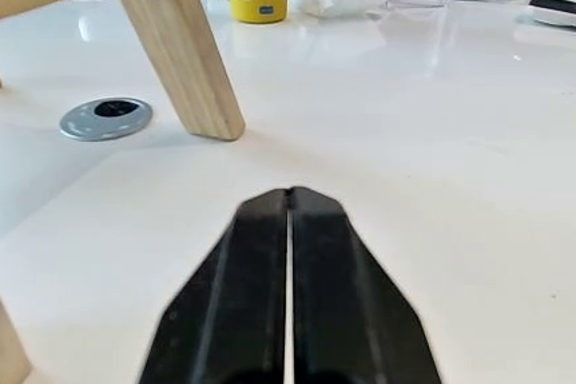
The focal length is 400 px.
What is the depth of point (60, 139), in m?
0.26
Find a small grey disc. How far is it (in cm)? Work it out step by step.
Location: (106, 117)
Endpoints: (59, 127), (151, 112)
Apparent size = sqrt((151 - 59)**2 + (127 - 112)**2) = 93 px
Actual size ~ 6.0 cm
Distance from the camera = focal length * actual size / apparent size = 400 * 6.0 / 93 = 25.8 cm
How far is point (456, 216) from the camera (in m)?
0.20
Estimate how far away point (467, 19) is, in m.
0.49
